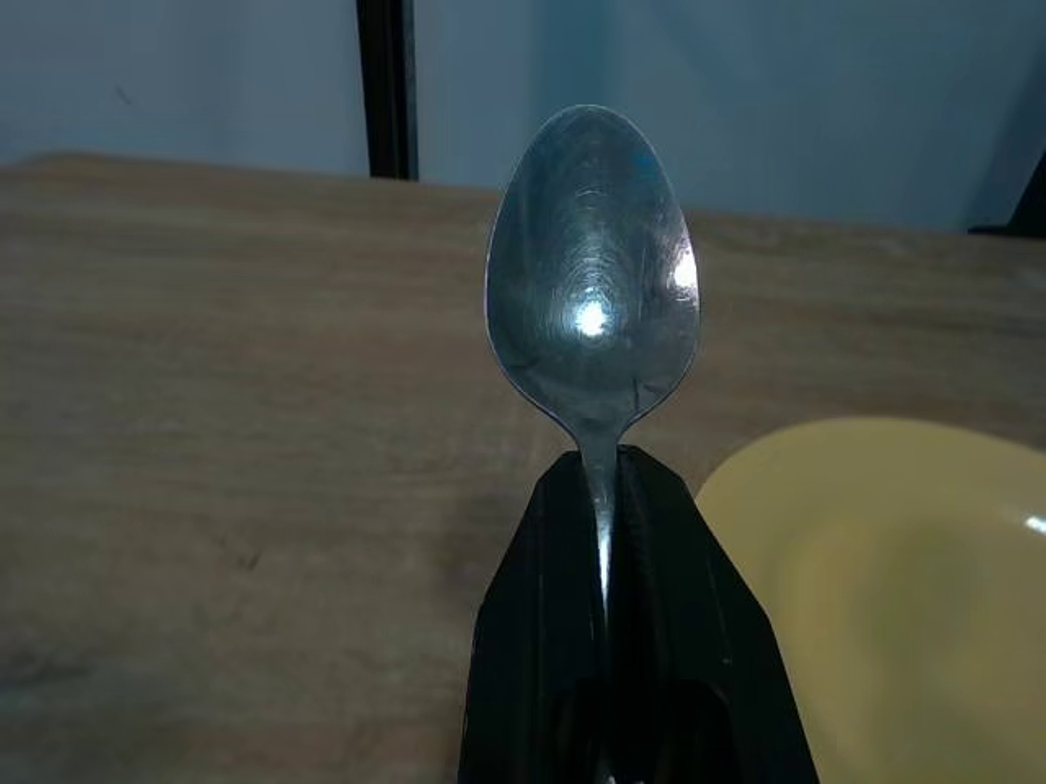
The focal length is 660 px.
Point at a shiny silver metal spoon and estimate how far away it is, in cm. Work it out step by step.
Location: (594, 301)
Edge pixels: (497, 356), (692, 356)
Span in the image = 692 - 497 = 195 px
Actual span ≈ 3.6 cm
Distance from the camera = focal length * actual span / span in the image = 660 * 3.6 / 195 = 12.2 cm
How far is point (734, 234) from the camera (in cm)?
45.2
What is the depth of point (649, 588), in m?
0.073
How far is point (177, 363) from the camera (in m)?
0.299
